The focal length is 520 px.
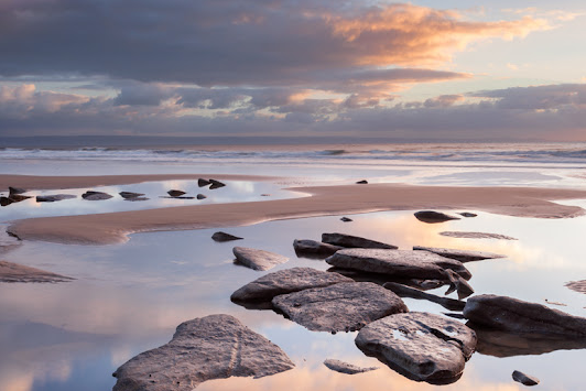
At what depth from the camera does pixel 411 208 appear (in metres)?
9.01

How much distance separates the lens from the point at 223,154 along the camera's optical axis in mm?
37141

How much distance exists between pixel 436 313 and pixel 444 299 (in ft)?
0.88

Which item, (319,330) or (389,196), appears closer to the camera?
(319,330)

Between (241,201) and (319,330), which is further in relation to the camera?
(241,201)

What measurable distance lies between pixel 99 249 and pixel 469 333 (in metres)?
3.98

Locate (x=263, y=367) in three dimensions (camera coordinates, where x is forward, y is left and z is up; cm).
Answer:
(266, 15, -89)

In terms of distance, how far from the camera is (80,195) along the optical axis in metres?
10.9

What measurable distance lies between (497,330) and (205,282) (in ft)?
7.48

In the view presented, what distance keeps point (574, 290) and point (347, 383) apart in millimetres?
2573

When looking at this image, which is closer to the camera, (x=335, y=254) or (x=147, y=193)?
(x=335, y=254)

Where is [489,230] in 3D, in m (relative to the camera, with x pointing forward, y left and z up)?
(6.89, -2.60, -0.47)

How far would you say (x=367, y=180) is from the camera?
15850 mm

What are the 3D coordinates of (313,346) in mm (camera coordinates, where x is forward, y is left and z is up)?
(2999, -118, -876)

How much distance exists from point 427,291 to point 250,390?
2.22 meters

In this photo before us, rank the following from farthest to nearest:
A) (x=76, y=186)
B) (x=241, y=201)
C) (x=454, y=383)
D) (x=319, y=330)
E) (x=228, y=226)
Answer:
1. (x=76, y=186)
2. (x=241, y=201)
3. (x=228, y=226)
4. (x=319, y=330)
5. (x=454, y=383)

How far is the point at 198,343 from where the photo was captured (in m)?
2.85

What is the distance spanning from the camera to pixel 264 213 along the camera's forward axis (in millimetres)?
8337

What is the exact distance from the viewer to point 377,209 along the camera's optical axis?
8.89 metres

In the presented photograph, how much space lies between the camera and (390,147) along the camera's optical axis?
54.0m

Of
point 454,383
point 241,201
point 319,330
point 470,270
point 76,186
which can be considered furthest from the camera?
point 76,186

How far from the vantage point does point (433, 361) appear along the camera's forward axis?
264 cm

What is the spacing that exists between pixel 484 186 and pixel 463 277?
9168 millimetres
